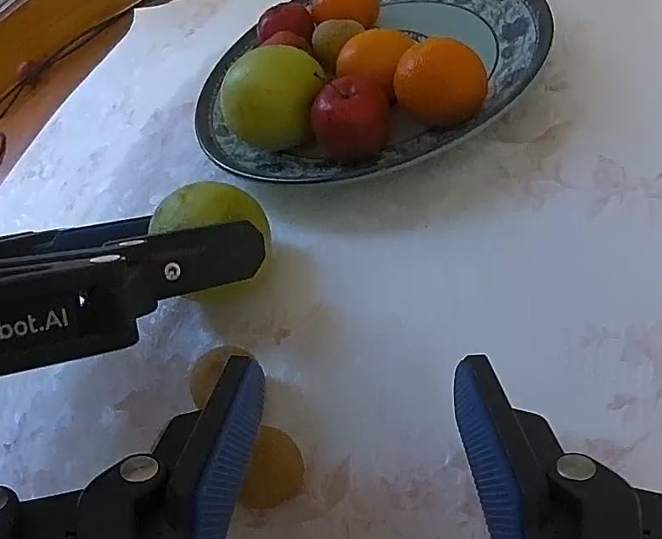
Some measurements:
Question: Between point x=267, y=294 and point x=336, y=57, which is at greater depth?
(A) point x=336, y=57
(B) point x=267, y=294
Answer: (A) point x=336, y=57

Question: Between point x=628, y=179 and point x=84, y=448, which is at greater depth?
(A) point x=628, y=179
(B) point x=84, y=448
Answer: (B) point x=84, y=448

Question: What depth does the camera see point x=221, y=310 at?
(A) 30.4 cm
(B) 19.5 cm
Answer: (B) 19.5 cm

Question: Checking: how far is point x=527, y=63 from my camera right now?
(A) 19.0 cm
(B) 8.8 cm
Answer: (A) 19.0 cm

Question: Tell me how far into the scene point x=303, y=195 sits, measured from the camera.
(A) 43.2 cm
(B) 21.2 cm
(C) 14.8 cm
(D) 30.3 cm
Answer: (B) 21.2 cm

Question: I want to know how far point x=303, y=195 is from point x=84, y=448.
(A) 13.6 cm
(B) 7.9 cm
(C) 41.0 cm
(D) 23.6 cm
Answer: (A) 13.6 cm

Question: Between point x=527, y=63 and point x=267, y=294, what's the distance?
(A) 21.3 cm
(B) 13.9 cm
Answer: (B) 13.9 cm

